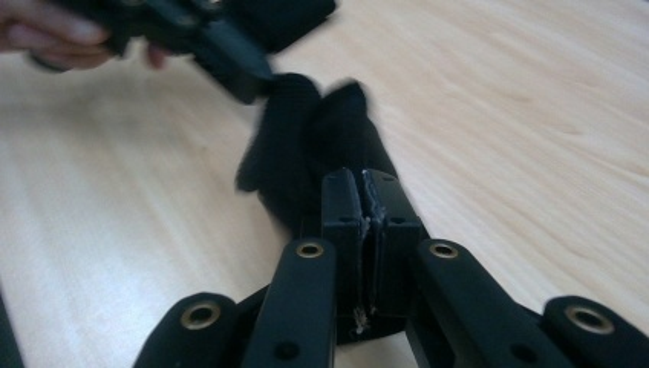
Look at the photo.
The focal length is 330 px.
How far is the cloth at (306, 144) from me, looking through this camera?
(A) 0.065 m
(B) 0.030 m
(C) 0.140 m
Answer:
C
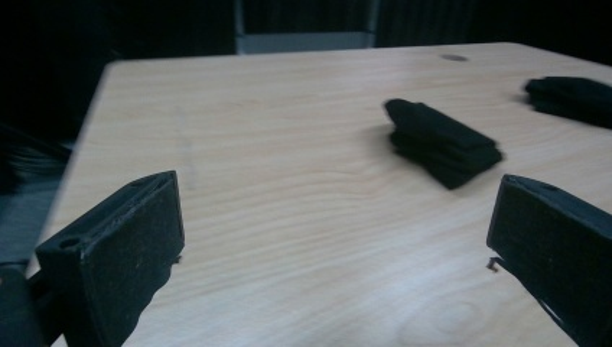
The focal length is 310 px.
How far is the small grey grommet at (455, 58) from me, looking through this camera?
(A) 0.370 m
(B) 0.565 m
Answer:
B
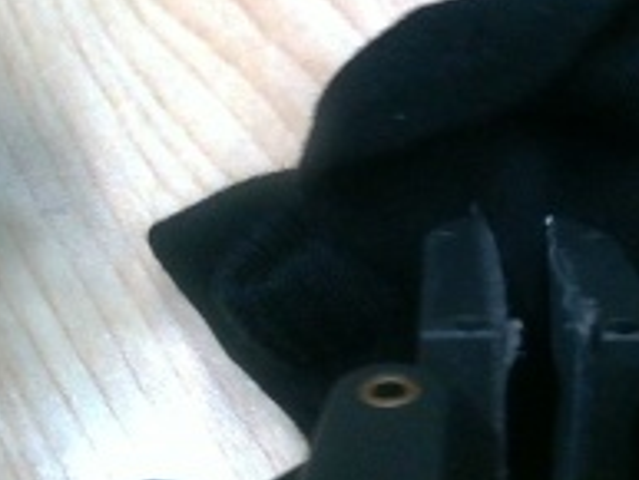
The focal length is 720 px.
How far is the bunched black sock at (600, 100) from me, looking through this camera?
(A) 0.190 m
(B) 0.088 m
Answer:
B
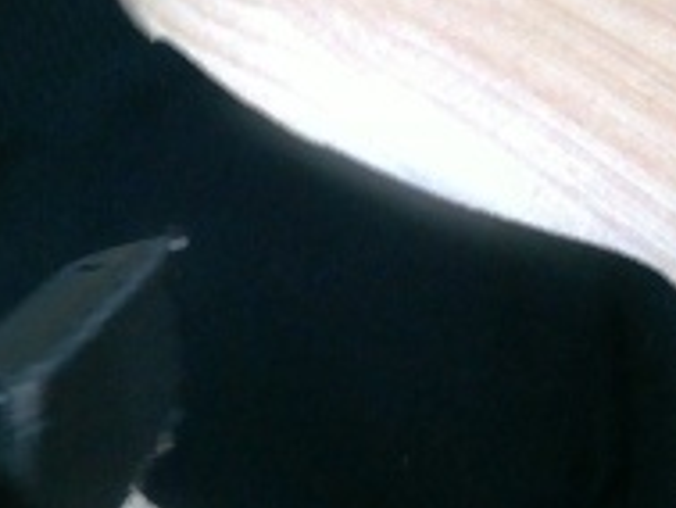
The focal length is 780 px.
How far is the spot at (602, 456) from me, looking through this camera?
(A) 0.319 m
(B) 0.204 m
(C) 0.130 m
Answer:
C
